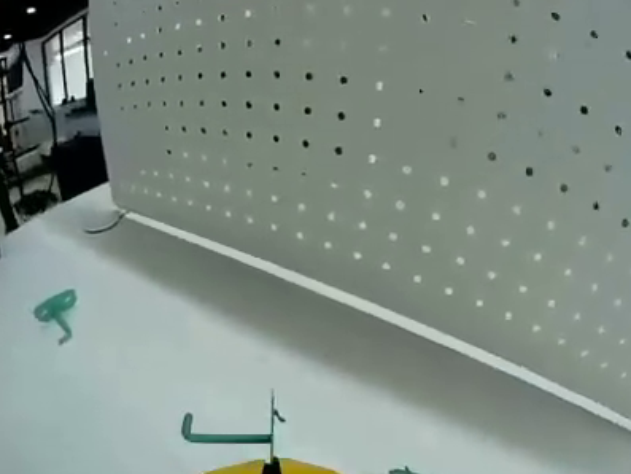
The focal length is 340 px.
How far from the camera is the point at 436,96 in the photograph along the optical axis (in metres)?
0.187

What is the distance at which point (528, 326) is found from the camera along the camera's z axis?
21.1 centimetres

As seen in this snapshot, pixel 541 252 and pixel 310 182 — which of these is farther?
pixel 310 182

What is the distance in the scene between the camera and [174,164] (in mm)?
319

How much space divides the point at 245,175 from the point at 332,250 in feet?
0.321

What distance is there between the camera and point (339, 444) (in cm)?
17.1

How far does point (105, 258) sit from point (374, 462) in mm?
329

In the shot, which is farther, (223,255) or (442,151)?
(223,255)

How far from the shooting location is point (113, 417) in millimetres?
163

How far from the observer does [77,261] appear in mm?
310

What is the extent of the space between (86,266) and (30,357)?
0.436ft

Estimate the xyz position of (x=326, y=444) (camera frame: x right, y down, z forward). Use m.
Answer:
(0.010, 0.120, 0.171)

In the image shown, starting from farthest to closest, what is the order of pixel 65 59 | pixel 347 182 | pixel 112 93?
pixel 65 59
pixel 112 93
pixel 347 182

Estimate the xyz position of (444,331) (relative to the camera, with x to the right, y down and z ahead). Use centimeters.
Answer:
(10.6, 7.2, 25.1)

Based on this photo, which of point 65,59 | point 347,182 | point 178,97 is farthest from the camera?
point 65,59

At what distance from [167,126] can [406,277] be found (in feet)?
0.854

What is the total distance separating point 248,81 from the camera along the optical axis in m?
0.241

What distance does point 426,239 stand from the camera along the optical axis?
230 mm

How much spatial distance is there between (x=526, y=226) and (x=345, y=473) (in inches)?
7.41

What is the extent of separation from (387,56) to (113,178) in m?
0.366

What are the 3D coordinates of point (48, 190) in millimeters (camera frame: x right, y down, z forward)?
(-2631, -633, 2604)

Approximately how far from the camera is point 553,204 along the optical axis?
174 mm
